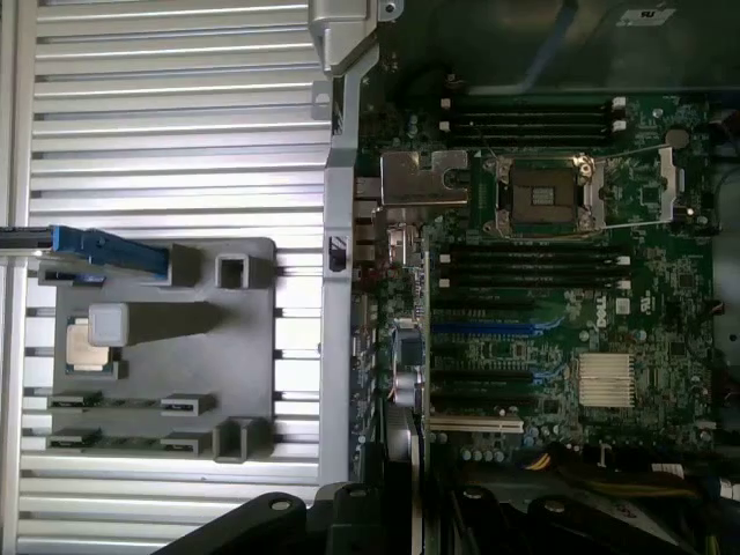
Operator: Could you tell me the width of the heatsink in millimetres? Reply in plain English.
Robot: The span of the heatsink from edge to edge is 46 millimetres.
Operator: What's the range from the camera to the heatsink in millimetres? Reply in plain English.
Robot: In camera coordinates, the heatsink has a depth of 379 millimetres.
